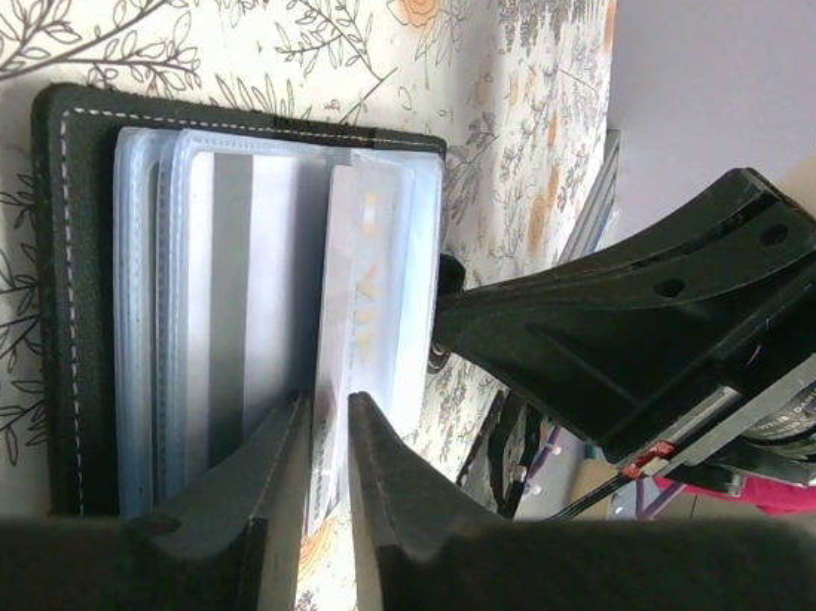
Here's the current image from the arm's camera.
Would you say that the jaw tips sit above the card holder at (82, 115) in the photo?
no
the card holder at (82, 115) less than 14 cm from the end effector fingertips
yes
